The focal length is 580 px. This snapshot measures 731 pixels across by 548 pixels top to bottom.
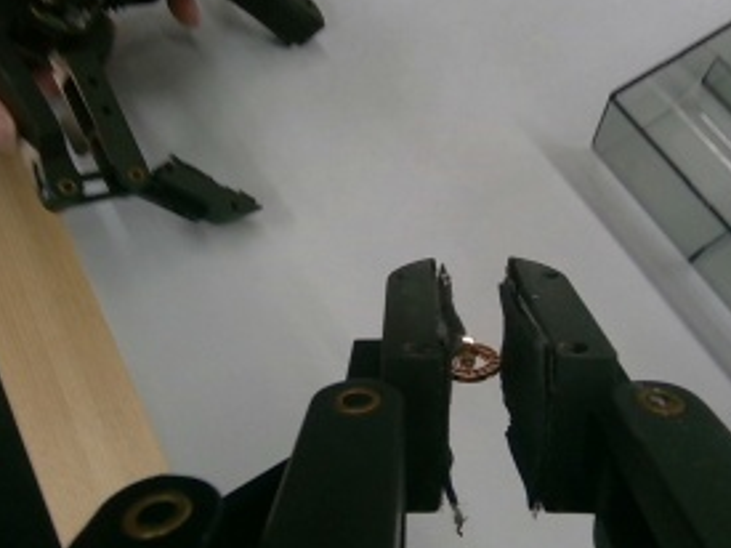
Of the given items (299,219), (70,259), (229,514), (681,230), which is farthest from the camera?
(70,259)

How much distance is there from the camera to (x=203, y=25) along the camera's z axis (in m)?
0.288

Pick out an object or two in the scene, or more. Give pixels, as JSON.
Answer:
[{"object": "small ring", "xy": [474, 357]}]

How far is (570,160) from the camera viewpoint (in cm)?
24.1

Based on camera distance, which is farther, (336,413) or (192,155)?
(192,155)

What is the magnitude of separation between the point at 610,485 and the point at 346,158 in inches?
8.06

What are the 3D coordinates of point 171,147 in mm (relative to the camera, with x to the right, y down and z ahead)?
(-86, -57, 268)

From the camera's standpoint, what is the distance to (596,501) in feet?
0.248

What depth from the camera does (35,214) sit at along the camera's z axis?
0.277m

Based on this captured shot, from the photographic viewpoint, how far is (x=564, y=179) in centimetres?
23.9

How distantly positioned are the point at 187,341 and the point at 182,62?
136 millimetres

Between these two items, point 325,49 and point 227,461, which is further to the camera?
point 325,49

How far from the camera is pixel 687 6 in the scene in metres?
0.259

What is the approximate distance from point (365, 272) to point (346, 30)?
0.123 m

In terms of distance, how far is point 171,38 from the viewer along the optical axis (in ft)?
0.944

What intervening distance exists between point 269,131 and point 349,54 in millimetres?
53

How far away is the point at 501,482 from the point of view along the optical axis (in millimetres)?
205

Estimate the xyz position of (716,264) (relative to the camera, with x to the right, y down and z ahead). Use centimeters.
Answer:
(13.0, -0.3, 20.1)
